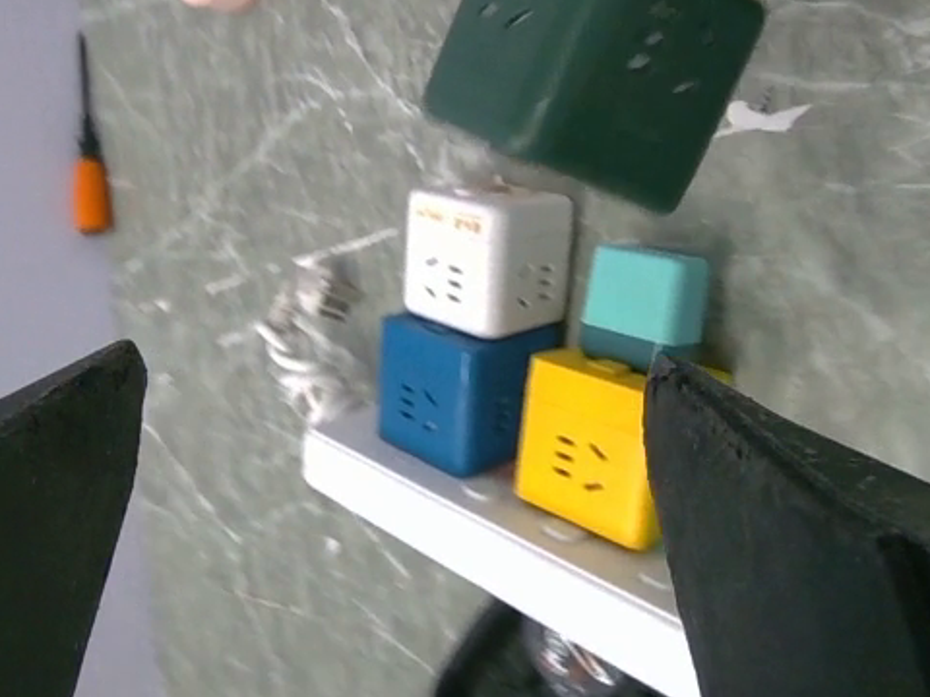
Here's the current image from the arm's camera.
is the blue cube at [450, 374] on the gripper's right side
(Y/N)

Y.

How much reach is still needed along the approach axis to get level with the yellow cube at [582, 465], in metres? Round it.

0.06 metres along the approach axis.

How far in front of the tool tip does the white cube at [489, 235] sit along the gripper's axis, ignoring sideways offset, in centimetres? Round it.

Estimated 15 centimetres.

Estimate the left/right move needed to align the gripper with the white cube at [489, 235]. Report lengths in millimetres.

Should be 30 millimetres to the right.

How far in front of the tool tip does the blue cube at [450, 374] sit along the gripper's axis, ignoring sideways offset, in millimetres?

Around 108 millimetres forward.

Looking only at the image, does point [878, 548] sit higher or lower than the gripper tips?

In the image, point [878, 548] appears lower than the gripper tips.

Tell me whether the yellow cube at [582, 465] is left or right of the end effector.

Easy: right.

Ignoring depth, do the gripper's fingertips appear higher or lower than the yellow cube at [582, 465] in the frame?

In the frame, the gripper's fingertips appear higher than the yellow cube at [582, 465].

